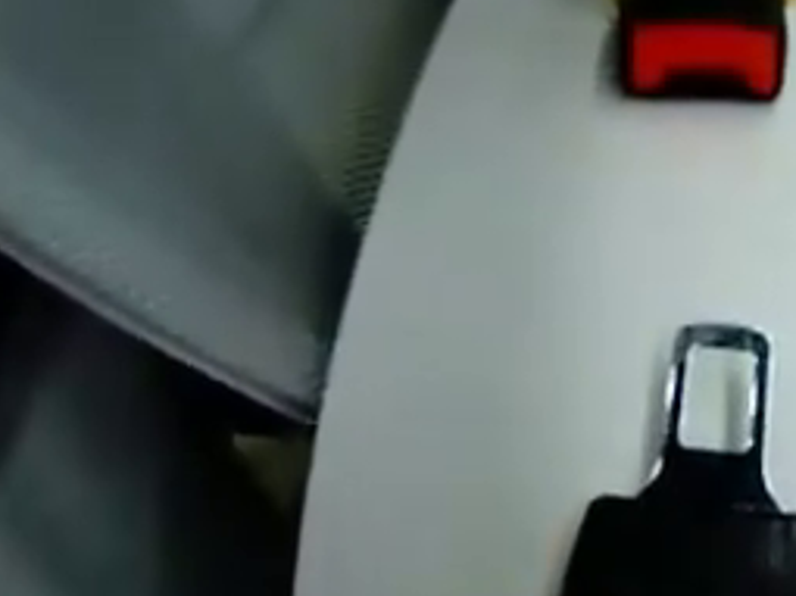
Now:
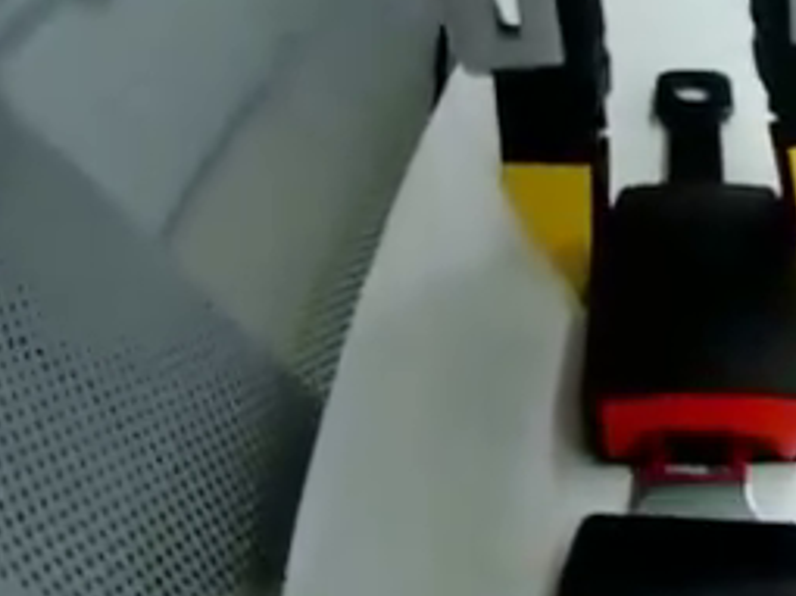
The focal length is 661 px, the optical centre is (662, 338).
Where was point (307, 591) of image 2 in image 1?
[397, 201]
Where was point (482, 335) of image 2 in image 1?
[541, 40]
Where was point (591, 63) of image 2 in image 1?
out of view
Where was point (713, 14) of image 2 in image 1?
out of view
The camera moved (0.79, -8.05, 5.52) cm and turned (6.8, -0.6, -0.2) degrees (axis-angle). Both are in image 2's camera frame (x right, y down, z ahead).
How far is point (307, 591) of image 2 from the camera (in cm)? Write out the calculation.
Match in image 1: (397, 201)
Lens distortion: too large to triangulate
Estimated depth ≈ 13.4 cm
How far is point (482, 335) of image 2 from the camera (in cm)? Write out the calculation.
Match in image 1: (541, 40)
Lens distortion: too large to triangulate
Estimated depth ≈ 17.5 cm
